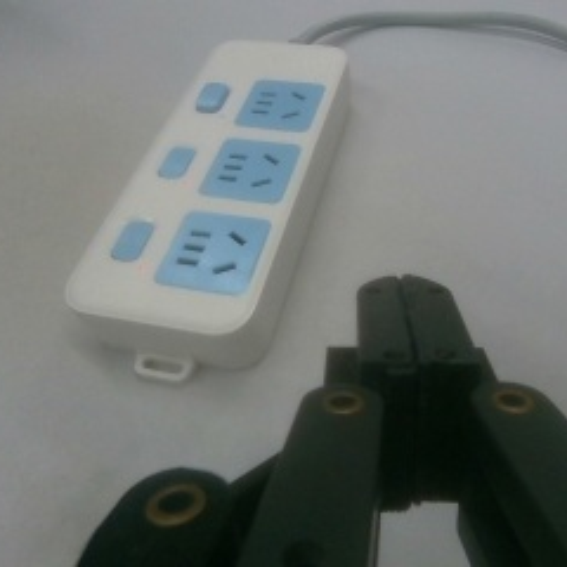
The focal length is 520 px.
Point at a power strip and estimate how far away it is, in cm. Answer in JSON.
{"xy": [213, 197], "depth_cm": 20.1}
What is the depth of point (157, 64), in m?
0.305
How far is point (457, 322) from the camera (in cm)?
9.5
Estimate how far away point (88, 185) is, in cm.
25.1
